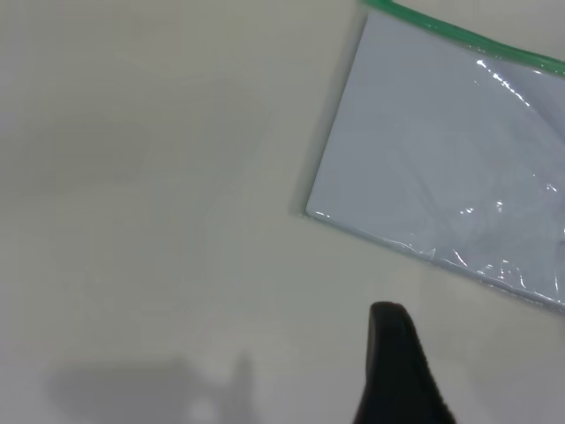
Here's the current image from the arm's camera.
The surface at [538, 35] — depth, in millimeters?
521 mm.

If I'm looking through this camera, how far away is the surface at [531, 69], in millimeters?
509 mm.

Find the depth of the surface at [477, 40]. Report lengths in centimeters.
49.9 cm.

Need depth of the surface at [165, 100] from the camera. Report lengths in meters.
0.447 m.

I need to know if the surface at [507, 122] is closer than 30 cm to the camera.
No.

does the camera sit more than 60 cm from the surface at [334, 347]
No.

